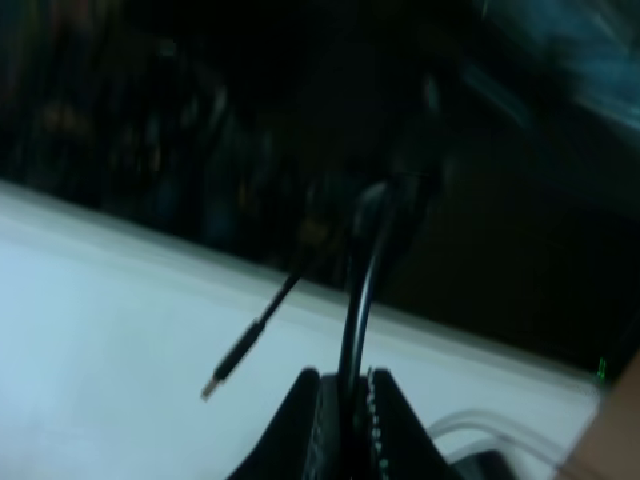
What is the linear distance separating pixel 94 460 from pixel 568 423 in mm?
869

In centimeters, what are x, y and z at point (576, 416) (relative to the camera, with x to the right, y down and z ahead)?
(53.9, 37.2, 86.9)

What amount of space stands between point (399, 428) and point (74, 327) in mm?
497

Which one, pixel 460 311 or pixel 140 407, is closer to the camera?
pixel 140 407

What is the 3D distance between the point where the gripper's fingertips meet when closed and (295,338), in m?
0.487

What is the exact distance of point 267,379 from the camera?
22.82 inches

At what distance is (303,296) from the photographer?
0.577 meters

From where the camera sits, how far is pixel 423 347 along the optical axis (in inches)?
25.94

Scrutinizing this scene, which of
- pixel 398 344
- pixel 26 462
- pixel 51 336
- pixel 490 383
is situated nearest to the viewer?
pixel 51 336

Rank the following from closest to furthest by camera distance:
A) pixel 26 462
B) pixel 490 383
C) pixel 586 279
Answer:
pixel 26 462 < pixel 490 383 < pixel 586 279

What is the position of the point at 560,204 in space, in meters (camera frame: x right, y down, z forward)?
(0.515, -0.076, 0.892)

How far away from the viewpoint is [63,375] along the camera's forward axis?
0.490 metres

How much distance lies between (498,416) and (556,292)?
305 mm

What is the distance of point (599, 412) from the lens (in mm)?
881

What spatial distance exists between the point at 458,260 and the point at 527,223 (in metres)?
0.168

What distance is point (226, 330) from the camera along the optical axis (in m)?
0.535

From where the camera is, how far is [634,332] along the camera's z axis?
0.879 meters

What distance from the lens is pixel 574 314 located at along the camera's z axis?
2.950 ft

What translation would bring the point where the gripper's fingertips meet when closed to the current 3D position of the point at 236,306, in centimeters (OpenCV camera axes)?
(-10.4, 4.6, 43.4)

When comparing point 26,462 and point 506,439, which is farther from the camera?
point 506,439

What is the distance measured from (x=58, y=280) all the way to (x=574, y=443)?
101.4cm

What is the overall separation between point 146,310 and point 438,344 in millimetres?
437

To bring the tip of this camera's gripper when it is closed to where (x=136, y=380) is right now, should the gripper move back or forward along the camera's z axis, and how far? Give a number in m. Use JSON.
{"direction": "forward", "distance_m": 0.425}

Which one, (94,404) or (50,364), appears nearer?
(50,364)

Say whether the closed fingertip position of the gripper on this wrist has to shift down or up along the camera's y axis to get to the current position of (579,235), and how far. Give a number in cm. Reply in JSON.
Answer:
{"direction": "up", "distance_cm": 4.4}

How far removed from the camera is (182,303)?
50.5 centimetres

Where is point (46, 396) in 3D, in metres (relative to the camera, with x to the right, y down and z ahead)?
(-0.301, 0.173, 0.492)
